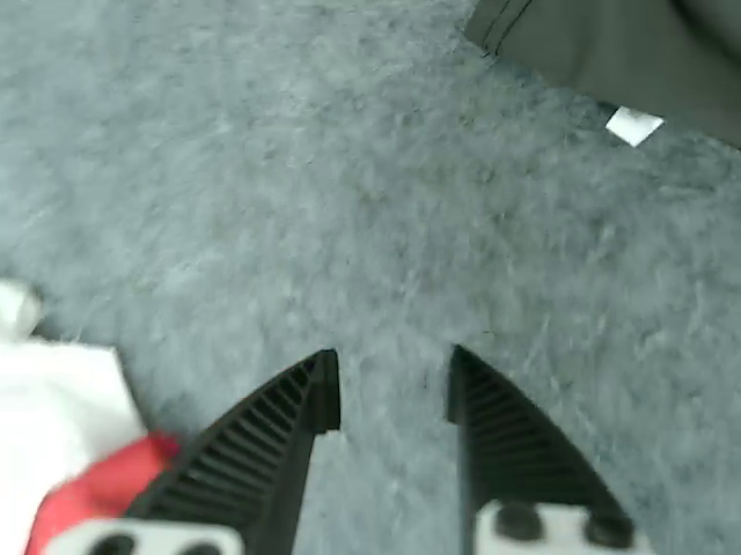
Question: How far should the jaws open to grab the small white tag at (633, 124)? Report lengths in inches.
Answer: 0.7 in.

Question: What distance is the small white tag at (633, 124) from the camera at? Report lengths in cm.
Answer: 22.2 cm.

